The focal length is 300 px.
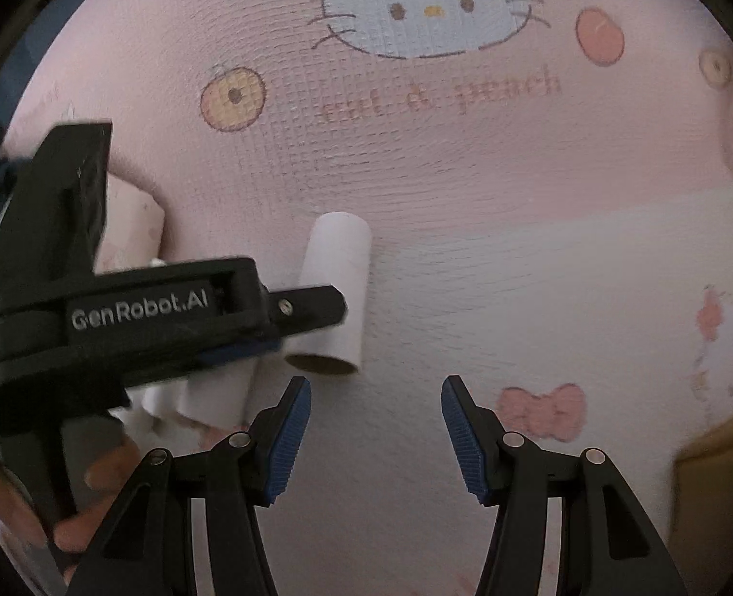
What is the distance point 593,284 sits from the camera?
0.158m

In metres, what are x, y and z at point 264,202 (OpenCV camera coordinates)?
(-0.095, -0.089, 0.255)

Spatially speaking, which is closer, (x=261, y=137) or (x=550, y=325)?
(x=550, y=325)

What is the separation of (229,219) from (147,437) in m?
0.219

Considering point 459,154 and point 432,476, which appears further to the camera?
point 459,154

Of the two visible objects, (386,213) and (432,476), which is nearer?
(432,476)

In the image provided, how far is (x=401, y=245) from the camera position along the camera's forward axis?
21.3 centimetres

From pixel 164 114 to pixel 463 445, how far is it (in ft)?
1.141

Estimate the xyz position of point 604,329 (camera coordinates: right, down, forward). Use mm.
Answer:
(150, 19, 141)

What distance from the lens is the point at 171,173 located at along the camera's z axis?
24.3cm

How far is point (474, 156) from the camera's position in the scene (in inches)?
8.52

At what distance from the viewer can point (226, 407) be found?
0.493ft

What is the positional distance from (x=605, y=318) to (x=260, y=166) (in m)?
0.297

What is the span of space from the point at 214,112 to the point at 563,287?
0.316 metres

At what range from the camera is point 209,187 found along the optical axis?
0.252 metres

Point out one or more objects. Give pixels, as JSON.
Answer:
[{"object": "soft quilted bedsheet", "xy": [468, 210]}]

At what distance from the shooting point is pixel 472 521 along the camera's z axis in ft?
0.365

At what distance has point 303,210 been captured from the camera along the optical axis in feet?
0.817
